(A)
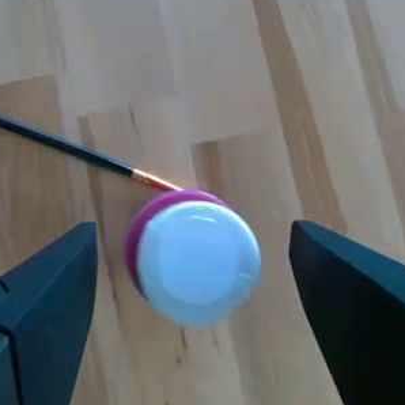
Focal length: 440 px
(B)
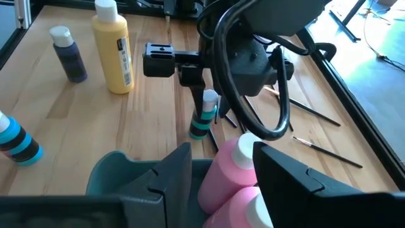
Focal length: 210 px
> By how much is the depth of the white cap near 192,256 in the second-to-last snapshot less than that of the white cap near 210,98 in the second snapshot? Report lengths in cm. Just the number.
19.9
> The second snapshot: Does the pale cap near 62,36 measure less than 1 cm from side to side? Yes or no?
no
